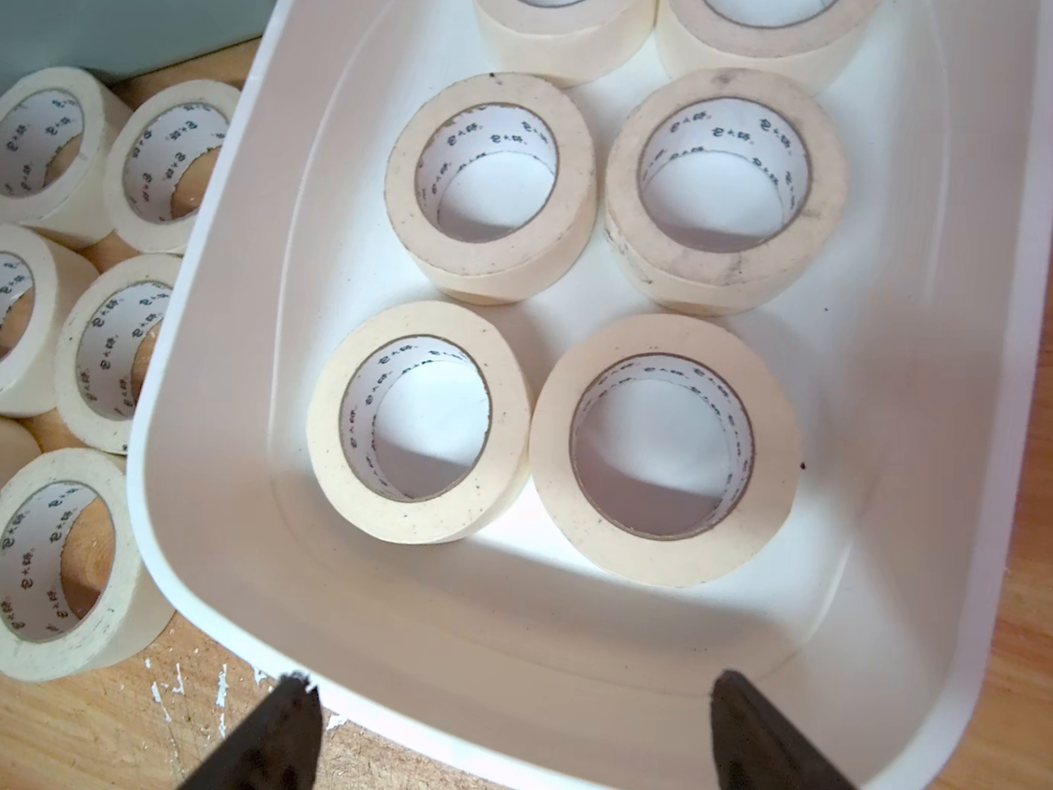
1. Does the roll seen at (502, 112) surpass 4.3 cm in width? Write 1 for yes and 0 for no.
1
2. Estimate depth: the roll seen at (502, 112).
About 25.2 cm.
